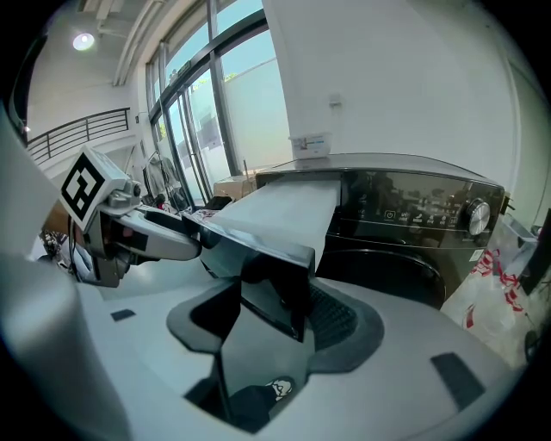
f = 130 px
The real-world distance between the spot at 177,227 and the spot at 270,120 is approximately 143.6 centimeters.
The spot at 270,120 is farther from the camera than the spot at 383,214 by 100.3 centimeters.
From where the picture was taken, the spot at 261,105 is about 115.2 centimeters away.
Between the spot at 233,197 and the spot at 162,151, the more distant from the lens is the spot at 162,151.
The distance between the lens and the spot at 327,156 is 44.4 centimeters.
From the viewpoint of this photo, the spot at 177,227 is 18.4 centimeters away.
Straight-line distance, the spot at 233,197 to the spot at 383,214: 123.4 centimeters.
